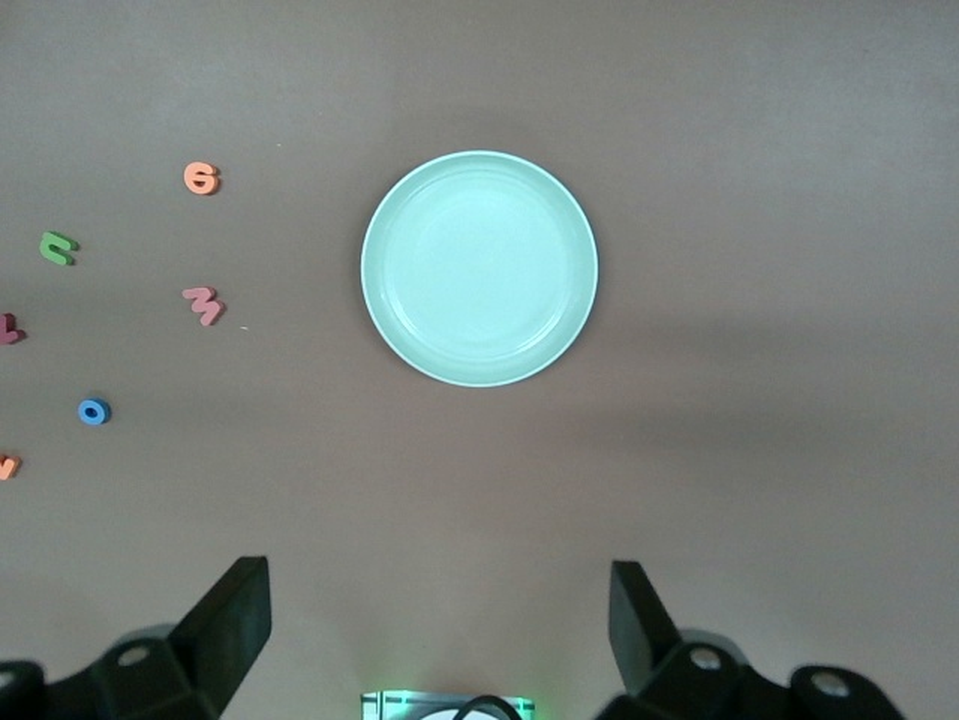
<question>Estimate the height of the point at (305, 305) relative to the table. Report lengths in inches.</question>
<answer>0.0 in.</answer>
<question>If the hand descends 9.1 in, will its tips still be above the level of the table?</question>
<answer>Yes.</answer>
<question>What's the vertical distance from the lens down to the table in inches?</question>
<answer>20.1 in.</answer>
